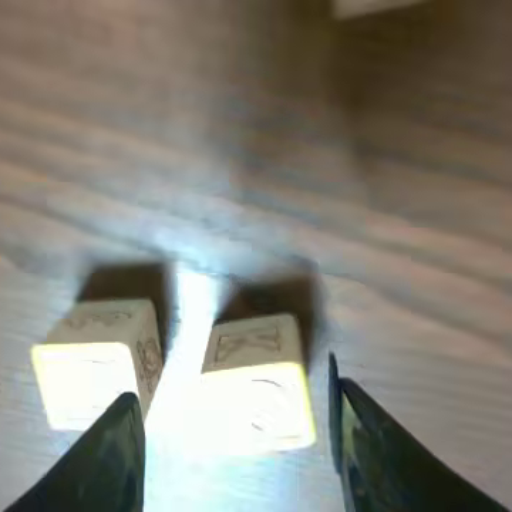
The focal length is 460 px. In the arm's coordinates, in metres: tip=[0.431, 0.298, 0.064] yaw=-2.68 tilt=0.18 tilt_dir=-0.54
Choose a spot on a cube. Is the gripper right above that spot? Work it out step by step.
Cube: pixel (252, 407)
Going straight down, the gripper lands at: (244, 302)
Gap right in the image ~ 0.005 m
Gap up in the image ~ -0.021 m
Image right, in the arm's axes = (cos(yaw), sin(yaw)) = (cos(-2.68), sin(-2.68)) = (-0.895, -0.445)
Image up, in the arm's axes = (-sin(yaw), cos(yaw)) = (0.445, -0.895)
Move = gap right * image right + gap up * image up = 0.005 * (-0.895, -0.445) + (-0.021) * (0.445, -0.895) = (-0.014, 0.017) m
New position = tip + move = (0.431, 0.298) + (-0.014, 0.017) = (0.417, 0.315) m
Length of the move = sqrt((-0.014)**2 + 0.017**2) = 0.022 m
Lined up (within 0.02 m)? 0.022 >= 0.02, so no
